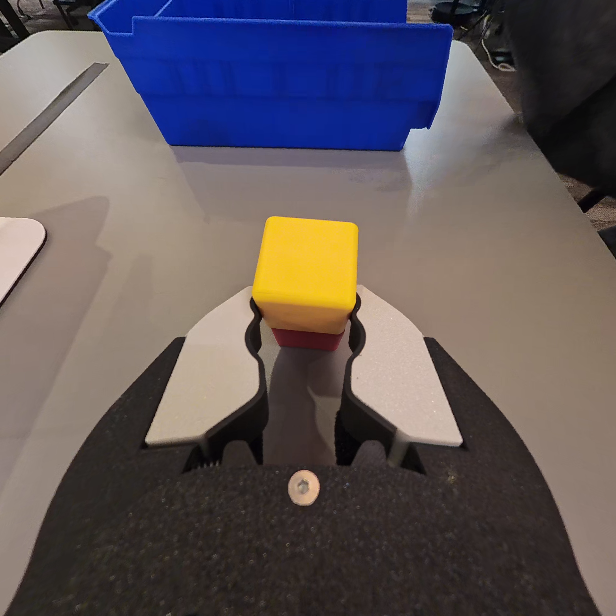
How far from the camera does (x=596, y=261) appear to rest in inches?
8.53

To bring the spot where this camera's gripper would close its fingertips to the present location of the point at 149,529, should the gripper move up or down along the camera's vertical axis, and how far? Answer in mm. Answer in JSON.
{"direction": "down", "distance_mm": 47}

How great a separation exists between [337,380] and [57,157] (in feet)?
1.230

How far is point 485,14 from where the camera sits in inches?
95.20

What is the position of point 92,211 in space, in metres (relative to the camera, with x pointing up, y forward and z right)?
(0.090, 0.240, -0.200)

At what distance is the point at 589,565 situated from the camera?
0.125 metres

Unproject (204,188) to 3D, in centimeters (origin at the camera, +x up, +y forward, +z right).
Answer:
(11.9, 25.8, -10.3)

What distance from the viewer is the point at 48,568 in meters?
0.043

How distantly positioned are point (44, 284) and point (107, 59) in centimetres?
43.4

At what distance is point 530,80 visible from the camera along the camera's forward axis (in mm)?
281

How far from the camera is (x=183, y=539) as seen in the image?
1.68 inches

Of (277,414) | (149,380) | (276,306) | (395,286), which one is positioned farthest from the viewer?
(395,286)

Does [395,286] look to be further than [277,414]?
Yes

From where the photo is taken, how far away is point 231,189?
0.258 m

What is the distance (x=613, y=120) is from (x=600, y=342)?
0.755ft

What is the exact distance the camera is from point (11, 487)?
138 mm

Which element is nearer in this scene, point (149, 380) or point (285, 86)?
point (149, 380)

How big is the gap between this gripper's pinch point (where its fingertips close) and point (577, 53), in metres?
0.341

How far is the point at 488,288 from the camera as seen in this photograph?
203 mm

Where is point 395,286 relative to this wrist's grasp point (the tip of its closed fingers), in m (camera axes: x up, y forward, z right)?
(0.007, 0.060, 0.070)

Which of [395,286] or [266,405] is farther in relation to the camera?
[395,286]

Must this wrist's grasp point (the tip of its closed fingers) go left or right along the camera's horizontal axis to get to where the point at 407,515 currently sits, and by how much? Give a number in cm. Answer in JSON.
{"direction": "right", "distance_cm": 1.9}

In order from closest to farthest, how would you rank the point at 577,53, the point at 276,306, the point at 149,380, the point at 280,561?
the point at 280,561 → the point at 149,380 → the point at 276,306 → the point at 577,53

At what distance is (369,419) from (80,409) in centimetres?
18.1

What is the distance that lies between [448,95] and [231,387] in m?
0.475

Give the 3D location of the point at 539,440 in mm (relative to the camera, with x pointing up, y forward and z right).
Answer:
(-77, 151, 135)

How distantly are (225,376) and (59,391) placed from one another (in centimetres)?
15.9
